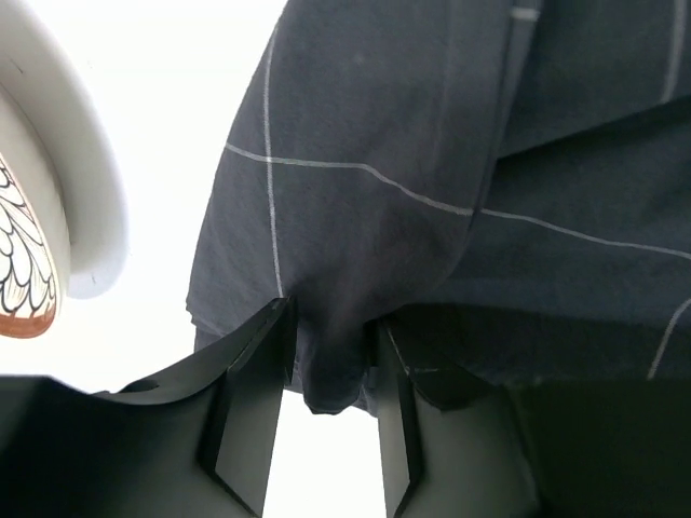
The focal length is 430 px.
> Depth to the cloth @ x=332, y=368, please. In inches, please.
Its depth is about 6 in.
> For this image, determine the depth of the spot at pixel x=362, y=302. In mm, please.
About 130 mm.
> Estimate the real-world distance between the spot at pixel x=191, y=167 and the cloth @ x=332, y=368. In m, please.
Best guess: 0.10 m.
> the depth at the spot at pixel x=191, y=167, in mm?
Its depth is about 178 mm.
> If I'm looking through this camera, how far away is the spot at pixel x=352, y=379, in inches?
Maybe 6 in.
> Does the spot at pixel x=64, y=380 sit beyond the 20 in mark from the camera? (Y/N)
N
